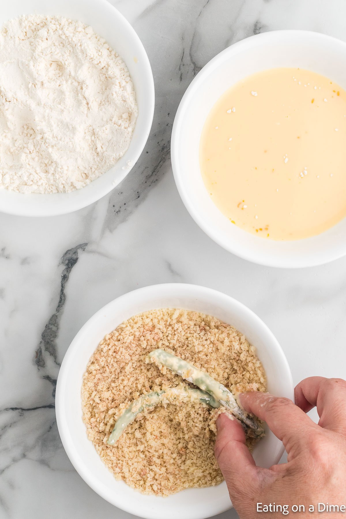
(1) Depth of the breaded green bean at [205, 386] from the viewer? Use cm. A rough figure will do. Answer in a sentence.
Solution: From the lens, the breaded green bean at [205, 386] is about 39 cm away.
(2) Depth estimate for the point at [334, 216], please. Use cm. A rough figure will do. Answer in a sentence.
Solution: The point at [334, 216] has a depth from the camera of 43 cm.
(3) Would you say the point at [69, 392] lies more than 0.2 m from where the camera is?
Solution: Yes
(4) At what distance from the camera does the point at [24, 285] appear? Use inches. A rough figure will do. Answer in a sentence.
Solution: In camera coordinates, the point at [24, 285] has a depth of 17 in.
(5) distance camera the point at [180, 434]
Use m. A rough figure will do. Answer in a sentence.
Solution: The point at [180, 434] appears at a camera distance of 0.40 m.
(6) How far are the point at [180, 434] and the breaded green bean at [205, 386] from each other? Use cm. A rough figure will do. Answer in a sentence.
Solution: The point at [180, 434] and the breaded green bean at [205, 386] sit about 4 cm from each other.
